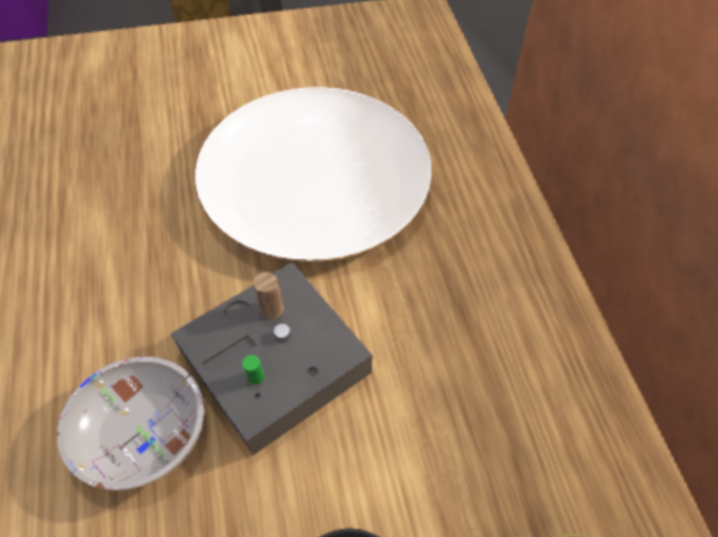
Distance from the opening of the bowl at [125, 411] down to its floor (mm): 25
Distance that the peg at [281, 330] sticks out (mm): 10
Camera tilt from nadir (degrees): 35
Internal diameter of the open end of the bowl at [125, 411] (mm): 114
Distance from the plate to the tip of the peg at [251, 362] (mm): 29
